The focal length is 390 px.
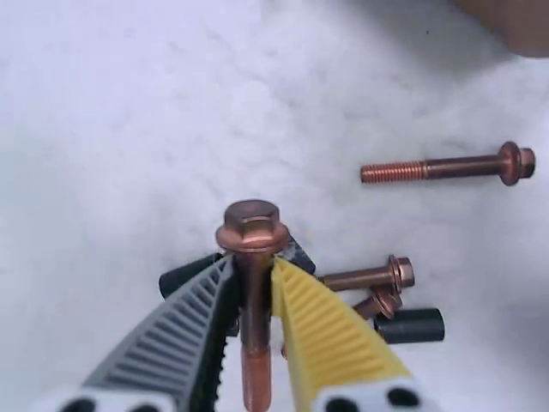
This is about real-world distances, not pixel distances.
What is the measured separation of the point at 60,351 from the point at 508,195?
0.896ft

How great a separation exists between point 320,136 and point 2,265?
0.648 feet

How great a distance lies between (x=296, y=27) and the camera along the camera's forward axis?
0.169m

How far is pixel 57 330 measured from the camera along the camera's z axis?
240mm

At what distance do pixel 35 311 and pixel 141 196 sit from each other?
10.7 cm

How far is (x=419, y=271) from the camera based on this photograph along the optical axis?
0.205 meters

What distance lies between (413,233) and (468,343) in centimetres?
7.6

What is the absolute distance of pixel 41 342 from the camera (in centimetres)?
24.5

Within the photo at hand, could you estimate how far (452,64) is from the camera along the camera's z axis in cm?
17.0

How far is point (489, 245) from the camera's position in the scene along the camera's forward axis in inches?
7.78

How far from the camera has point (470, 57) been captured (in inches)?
6.64

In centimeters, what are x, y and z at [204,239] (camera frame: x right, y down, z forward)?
(-3.9, 1.7, 20.9)

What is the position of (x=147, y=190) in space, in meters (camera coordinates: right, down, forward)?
(-0.067, -0.009, 0.201)

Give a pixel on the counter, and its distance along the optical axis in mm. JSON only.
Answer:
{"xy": [128, 128], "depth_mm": 190}

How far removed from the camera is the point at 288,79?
177mm

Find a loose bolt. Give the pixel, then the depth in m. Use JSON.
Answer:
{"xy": [446, 165], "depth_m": 0.180}
